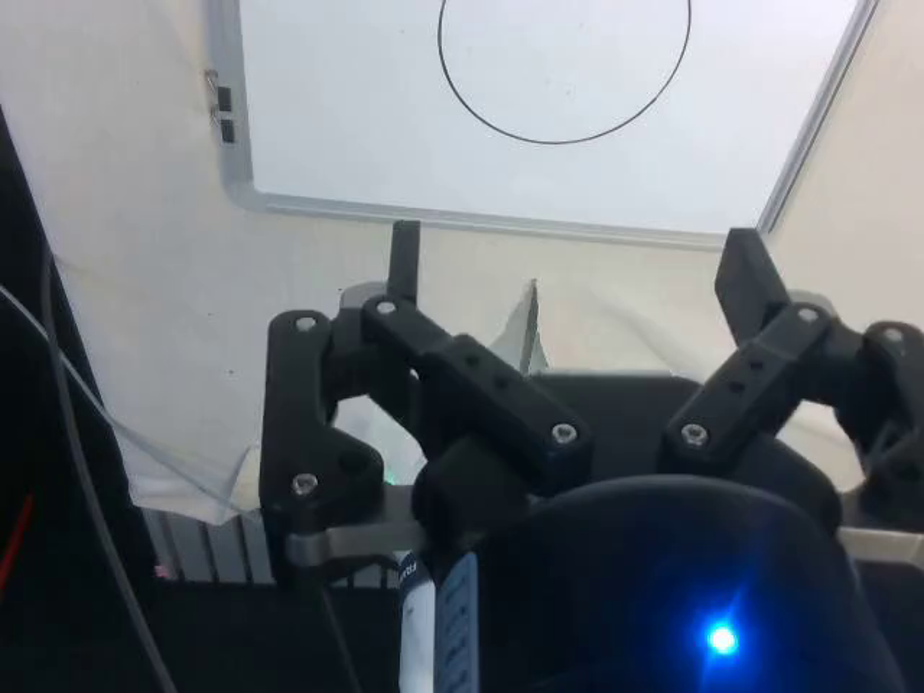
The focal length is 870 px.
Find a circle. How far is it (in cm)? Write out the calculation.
Position in the image: (563, 65)
Endpoints: (446, 70), (672, 70)
Apparent size = 672 - 446 = 226 px
True size ≈ 14.0 cm
Depth = focal length · true size / apparent size = 870 · 14.0 / 226 = 53.9 cm
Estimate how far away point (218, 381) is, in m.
0.785
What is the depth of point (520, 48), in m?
0.539
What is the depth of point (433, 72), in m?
0.551
